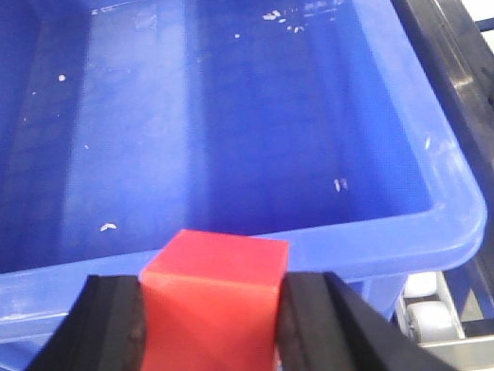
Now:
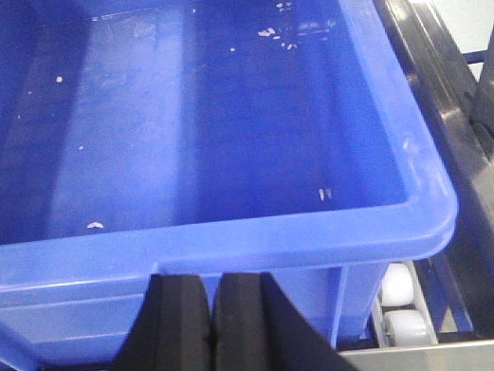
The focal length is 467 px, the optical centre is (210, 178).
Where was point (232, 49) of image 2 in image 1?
[237, 36]
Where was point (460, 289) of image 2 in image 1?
[484, 275]
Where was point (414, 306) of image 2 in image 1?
[438, 297]
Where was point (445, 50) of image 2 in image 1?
[459, 24]
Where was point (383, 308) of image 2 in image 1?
[406, 300]
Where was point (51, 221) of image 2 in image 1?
[65, 225]
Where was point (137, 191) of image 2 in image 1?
[148, 190]
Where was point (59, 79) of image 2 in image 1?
[61, 77]
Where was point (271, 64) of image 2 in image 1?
[278, 49]
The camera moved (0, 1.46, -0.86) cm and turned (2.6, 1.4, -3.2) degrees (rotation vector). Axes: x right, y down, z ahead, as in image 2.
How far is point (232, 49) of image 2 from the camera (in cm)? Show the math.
In image 1: (237, 36)
Lens distortion: small
Without the rotation = (237, 36) rotated by (-2.6, -1.4, 3.2) degrees = (232, 60)
Shift in y = 60 - 49 = 11 px
Pixels from centre = 60 - 178 = -118 px
Depth = (focal length * move down - pixels from centre * move ahead) / shift = (467 * 1.46 - (-118) * (-0.86)) / 11 = (681.82 - 101.48) / 11 = 580.34 / 11 = 52.8 cm
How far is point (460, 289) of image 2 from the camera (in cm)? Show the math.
In image 1: (484, 275)
Lens distortion: small
Without the rotation = (484, 275) rotated by (-2.6, -1.4, 3.2) degrees = (465, 311)
Shift in y = 311 - 289 = 22 px
Pixels from centre = 311 - 178 = 133 px
Depth = (focal length * move down - pixels from centre * move ahead) / shift = (467 * 1.46 - 133 * (-0.86)) / 22 = (681.82 - (-114.38)) / 22 = 796.2 / 22 = 36.2 cm
